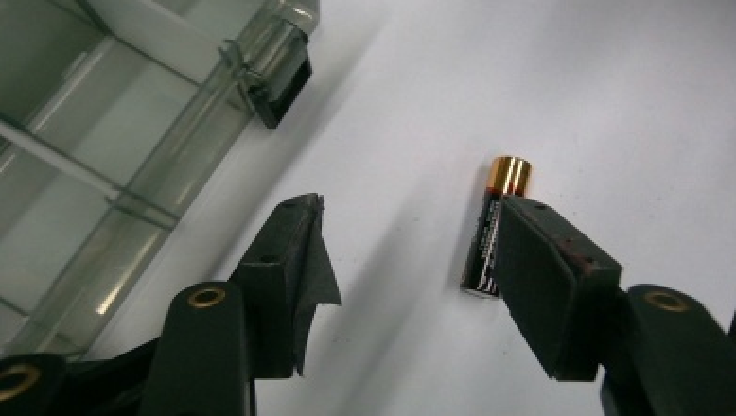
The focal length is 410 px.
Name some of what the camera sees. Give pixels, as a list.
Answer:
- battery (492,225)

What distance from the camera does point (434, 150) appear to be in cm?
21.7

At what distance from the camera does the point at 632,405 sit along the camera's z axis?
0.211ft

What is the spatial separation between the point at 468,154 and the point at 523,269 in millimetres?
143

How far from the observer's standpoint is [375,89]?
0.223 meters

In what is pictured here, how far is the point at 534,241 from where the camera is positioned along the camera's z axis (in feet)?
0.283

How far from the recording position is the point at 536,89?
0.266m

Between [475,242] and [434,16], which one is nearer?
[475,242]

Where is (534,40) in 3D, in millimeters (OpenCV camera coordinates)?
(113, -114, 278)

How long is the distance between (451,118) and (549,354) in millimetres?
175

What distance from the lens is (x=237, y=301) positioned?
70 millimetres

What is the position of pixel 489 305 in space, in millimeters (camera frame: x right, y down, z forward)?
(53, 43, 180)

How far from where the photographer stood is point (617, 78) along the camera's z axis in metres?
0.269

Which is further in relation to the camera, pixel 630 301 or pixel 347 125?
pixel 347 125

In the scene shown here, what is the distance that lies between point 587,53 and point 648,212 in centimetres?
11.3

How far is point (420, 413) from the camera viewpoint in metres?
0.163

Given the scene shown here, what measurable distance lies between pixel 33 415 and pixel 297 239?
49mm

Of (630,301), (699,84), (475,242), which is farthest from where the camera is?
(699,84)
